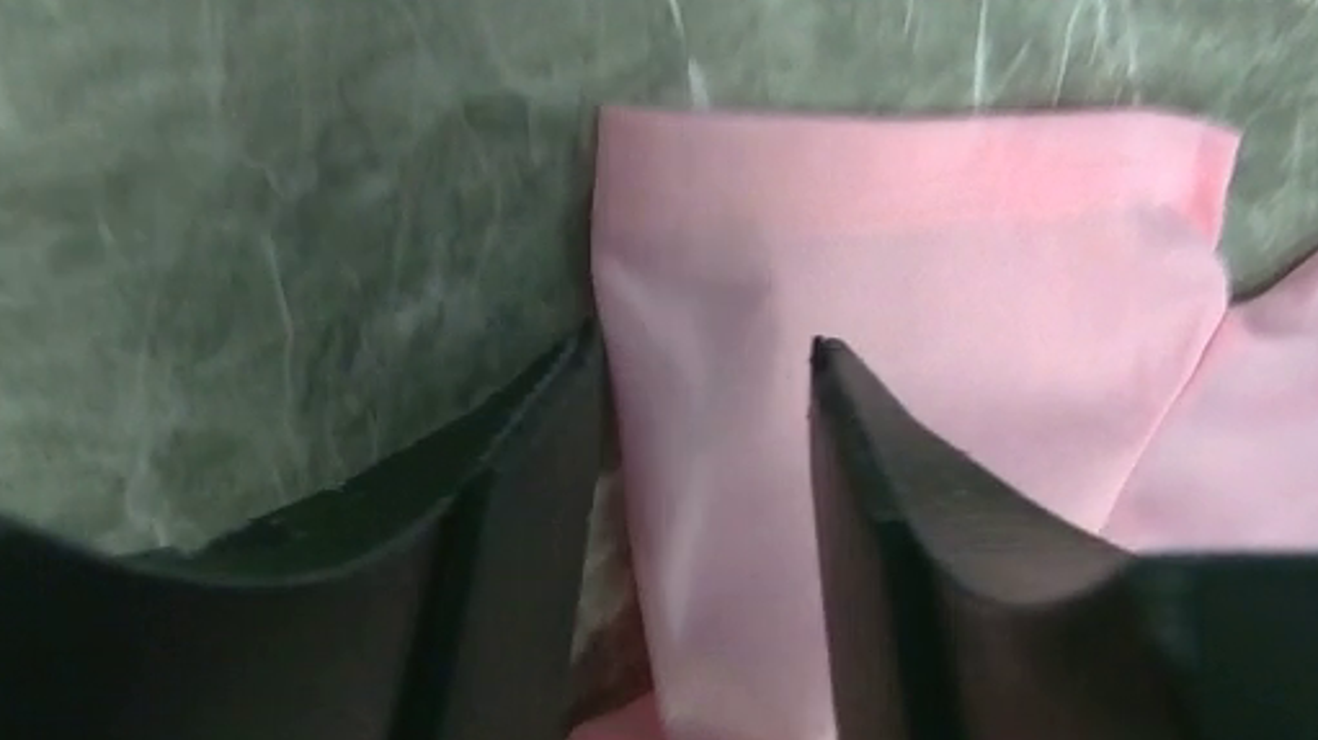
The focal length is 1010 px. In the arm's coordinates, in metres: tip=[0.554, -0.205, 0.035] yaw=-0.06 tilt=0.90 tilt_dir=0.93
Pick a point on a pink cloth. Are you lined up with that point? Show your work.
Pink cloth: pixel (1020, 269)
Spot straight below the gripper: (683, 346)
Offset right in the image ≈ 0.076 m
Offset up in the image ≈ 0.004 m
Image right, in the arm's axes = (cos(yaw), sin(yaw)) = (cos(-0.06), sin(-0.06)) = (0.998, -0.060)
Image up, in the arm's axes = (-sin(yaw), cos(yaw)) = (0.060, 0.998)
Move = offset right · image right + offset up · image up = 0.076 · (0.998, -0.060) + 0.004 · (0.060, 0.998) = (0.076, -0.001) m
Goal = tip + move = (0.554, -0.205) + (0.076, -0.001) = (0.630, -0.206) m
Length of the move = √(0.076² + (-0.001)²) = 0.076 m
Lined up (within 0.02 m)? 0.076 ≥ 0.02, so no
